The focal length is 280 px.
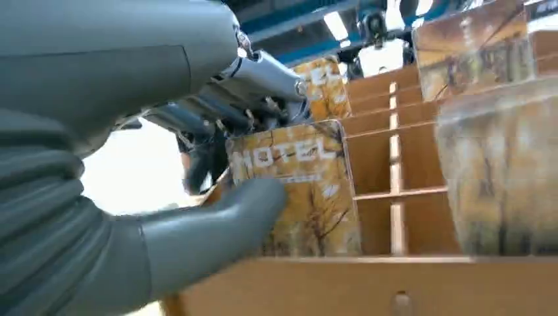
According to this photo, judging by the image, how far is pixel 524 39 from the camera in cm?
12.5

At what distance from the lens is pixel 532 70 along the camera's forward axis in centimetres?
12.7

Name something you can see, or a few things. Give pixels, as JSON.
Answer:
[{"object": "card", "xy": [299, 191]}]

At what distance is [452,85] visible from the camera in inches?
5.36

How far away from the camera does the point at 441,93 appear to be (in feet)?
0.45

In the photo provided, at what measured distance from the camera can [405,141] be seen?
4.74 inches
